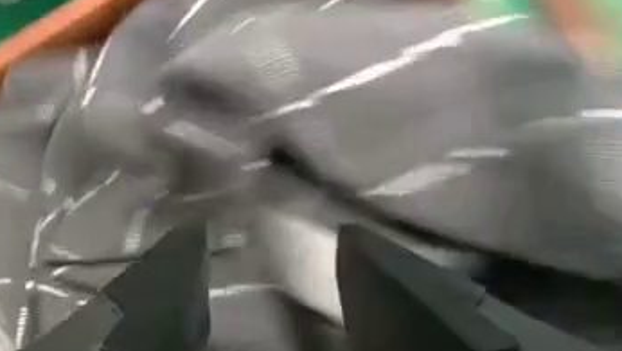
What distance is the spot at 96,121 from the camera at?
18.2 centimetres

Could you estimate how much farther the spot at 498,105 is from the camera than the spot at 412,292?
6.7 centimetres

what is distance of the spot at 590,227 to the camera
13.5 centimetres

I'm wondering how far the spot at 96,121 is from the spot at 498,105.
12.0 centimetres

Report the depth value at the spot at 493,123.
14.7 centimetres

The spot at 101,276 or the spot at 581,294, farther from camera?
the spot at 101,276

